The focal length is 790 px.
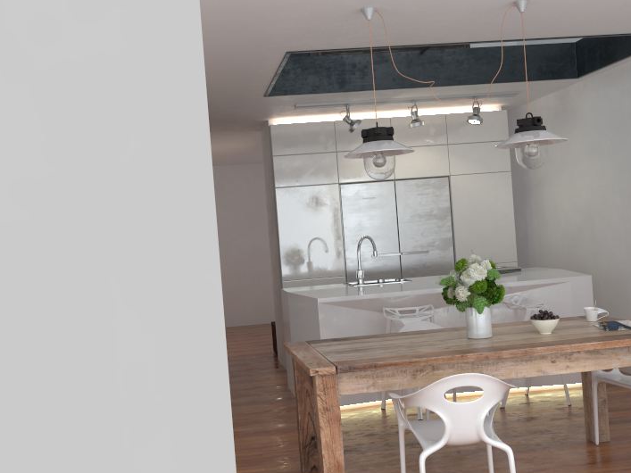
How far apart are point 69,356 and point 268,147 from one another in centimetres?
647

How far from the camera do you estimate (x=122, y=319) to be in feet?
5.54

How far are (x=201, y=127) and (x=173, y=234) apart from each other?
24 centimetres

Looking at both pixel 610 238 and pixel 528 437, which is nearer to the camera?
pixel 528 437

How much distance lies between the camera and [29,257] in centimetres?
166

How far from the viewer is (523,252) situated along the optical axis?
338 inches

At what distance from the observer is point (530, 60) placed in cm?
685

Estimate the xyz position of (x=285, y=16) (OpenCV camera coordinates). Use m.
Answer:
(-0.16, -1.16, 4.20)

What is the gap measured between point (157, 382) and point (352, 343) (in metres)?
2.74

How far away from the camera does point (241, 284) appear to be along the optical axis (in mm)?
12259

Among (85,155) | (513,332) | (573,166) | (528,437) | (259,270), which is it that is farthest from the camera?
(259,270)

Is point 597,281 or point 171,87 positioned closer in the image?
point 171,87

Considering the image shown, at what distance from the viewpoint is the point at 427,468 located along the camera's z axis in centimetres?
441

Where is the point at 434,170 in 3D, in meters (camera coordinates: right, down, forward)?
(1.18, -0.66, 7.99)

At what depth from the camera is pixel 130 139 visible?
1.70m

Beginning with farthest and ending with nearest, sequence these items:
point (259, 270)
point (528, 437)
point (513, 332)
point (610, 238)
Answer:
point (259, 270) → point (610, 238) → point (528, 437) → point (513, 332)

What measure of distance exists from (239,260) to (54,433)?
34.8 feet

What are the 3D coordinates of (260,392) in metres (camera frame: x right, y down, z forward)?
(-0.49, 1.37, 6.90)

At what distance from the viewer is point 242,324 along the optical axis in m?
12.3

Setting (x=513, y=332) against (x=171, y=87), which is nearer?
(x=171, y=87)

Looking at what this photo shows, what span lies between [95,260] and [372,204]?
6308mm

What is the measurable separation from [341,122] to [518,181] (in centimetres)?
211

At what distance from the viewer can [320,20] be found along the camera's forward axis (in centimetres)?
434
